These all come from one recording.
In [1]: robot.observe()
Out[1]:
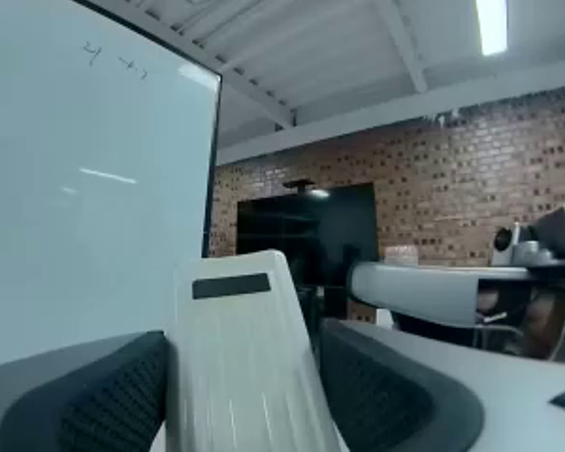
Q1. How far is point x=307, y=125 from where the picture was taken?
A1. 108.8 inches

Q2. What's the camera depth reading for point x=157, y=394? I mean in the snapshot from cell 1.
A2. 3.2 inches

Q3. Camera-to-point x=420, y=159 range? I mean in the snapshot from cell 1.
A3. 86.9 inches

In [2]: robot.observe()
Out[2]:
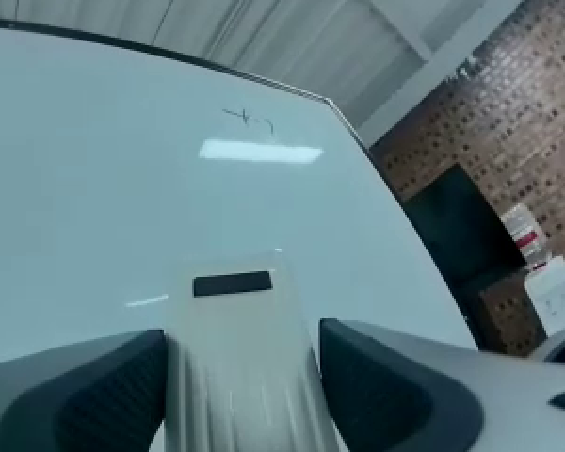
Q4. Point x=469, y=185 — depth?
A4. 53.6 inches

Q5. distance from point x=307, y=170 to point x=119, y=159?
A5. 7.6 inches

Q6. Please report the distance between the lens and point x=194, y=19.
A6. 45.2 inches

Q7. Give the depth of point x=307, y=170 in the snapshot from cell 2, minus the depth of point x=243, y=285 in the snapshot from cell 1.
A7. 7.7 inches

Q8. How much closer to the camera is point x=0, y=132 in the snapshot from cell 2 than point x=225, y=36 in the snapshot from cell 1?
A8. 63.3 inches

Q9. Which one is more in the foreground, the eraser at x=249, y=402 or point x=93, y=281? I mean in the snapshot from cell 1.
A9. the eraser at x=249, y=402

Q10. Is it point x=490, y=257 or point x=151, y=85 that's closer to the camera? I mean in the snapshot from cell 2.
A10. point x=151, y=85

